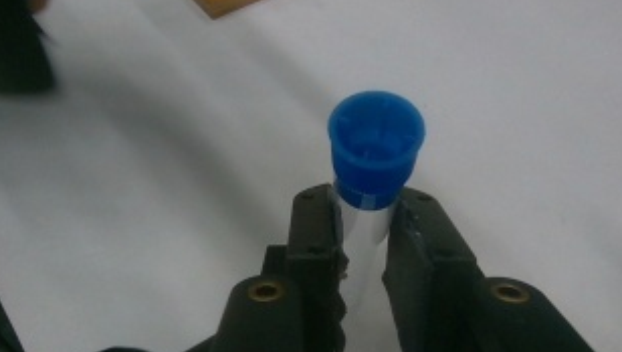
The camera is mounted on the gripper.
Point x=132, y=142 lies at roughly 10.4in from the camera.
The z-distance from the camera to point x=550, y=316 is 2.5in.
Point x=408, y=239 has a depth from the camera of 3.4in.
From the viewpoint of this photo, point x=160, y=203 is 9.5in away.
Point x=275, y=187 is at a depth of 9.8in.
